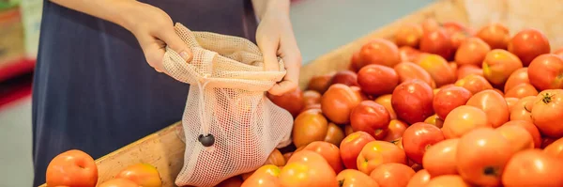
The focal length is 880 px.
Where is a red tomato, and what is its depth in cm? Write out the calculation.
Location: (379, 155)
Endpoints: (357, 161), (403, 151)
Size in pixels = sqrt((403 - 357)^2 + (161 - 151)^2) = 47 px
Actual size: about 6.3 cm
Depth = focal length * actual size / size in pixels = 880 * 6.3 / 47 = 118.0 cm
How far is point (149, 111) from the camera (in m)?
1.45
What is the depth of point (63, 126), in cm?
141.8
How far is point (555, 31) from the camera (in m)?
1.65
